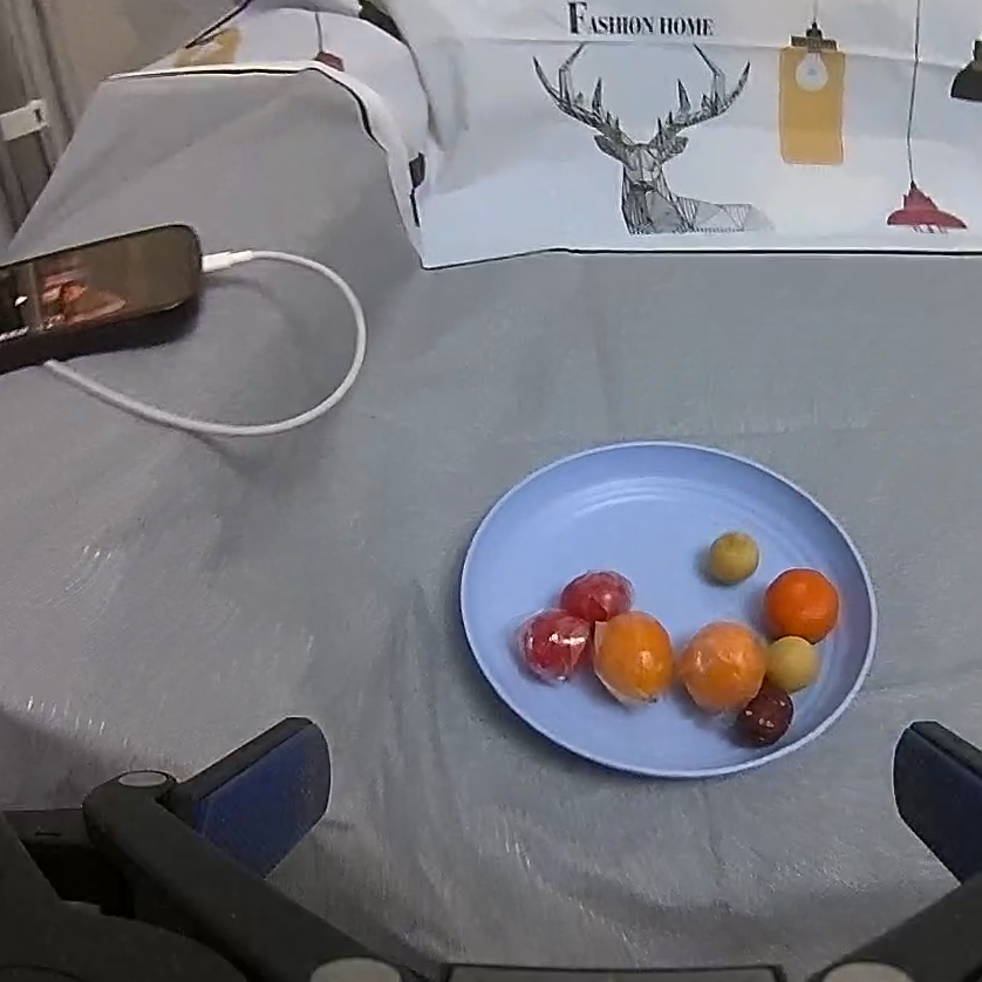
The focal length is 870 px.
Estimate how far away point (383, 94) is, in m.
0.581
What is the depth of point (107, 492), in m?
0.270
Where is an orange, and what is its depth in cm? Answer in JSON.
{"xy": [803, 605], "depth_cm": 41.1}
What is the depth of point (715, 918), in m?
0.336
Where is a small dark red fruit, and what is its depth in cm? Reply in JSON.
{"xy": [600, 594], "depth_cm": 40.4}
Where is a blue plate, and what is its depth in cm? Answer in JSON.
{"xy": [640, 510], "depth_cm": 46.9}
